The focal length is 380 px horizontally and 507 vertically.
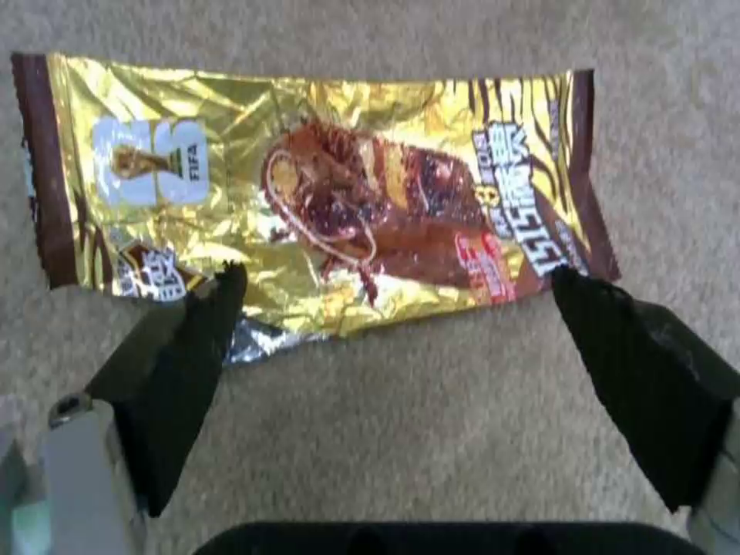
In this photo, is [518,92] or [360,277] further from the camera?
[518,92]

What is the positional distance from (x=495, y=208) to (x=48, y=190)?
162 millimetres

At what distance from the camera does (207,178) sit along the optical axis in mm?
128

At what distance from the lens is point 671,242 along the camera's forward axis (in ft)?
0.63

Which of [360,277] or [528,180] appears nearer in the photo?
[360,277]

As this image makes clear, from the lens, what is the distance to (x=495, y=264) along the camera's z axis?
15.7cm

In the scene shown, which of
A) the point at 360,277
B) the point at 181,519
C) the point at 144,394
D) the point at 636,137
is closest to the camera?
the point at 144,394

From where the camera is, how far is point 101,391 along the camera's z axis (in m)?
0.07

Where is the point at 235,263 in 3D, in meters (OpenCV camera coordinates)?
(-0.045, -0.004, 0.125)

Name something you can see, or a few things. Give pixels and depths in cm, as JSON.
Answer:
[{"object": "gold-brown wrapper", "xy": [309, 193], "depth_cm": 13.9}]

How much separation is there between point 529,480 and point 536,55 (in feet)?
0.53

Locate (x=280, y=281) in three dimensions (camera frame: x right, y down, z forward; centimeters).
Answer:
(-3.1, 0.1, 13.1)

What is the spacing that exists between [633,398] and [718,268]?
0.16m

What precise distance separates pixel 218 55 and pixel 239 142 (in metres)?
0.04

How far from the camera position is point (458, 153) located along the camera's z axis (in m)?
0.16

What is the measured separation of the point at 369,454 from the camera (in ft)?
0.42

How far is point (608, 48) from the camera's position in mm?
217

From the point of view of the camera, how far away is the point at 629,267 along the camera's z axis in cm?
18.0
